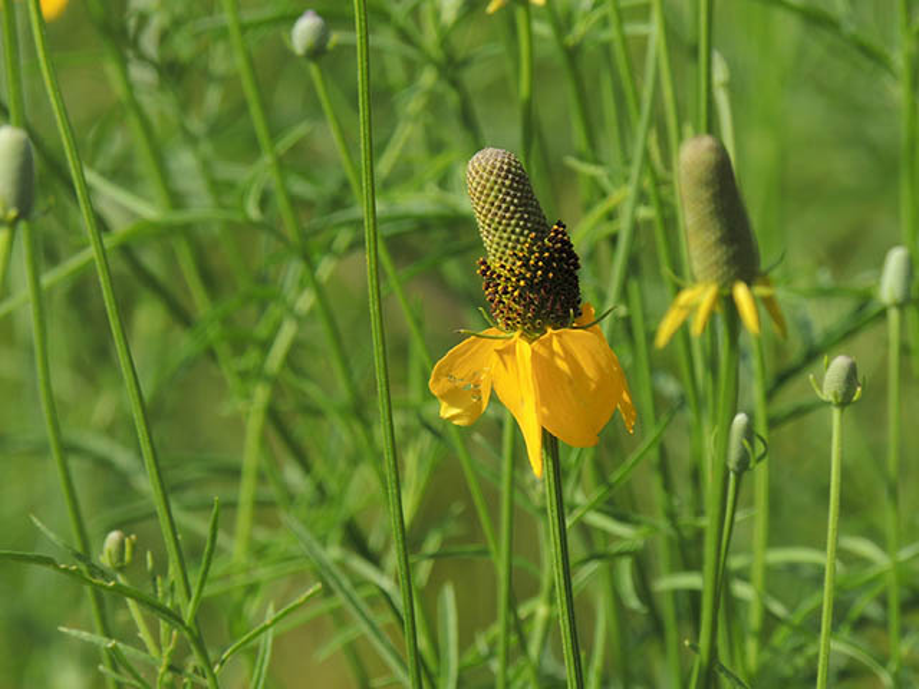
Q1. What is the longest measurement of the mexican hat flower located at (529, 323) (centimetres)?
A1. 5.1

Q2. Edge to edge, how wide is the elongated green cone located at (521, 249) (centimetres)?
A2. 1.4

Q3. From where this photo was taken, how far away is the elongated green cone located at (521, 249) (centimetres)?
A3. 28.5

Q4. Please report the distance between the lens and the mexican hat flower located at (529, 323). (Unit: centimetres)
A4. 28.9

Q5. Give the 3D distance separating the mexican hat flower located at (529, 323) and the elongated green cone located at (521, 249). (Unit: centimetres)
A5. 1.2

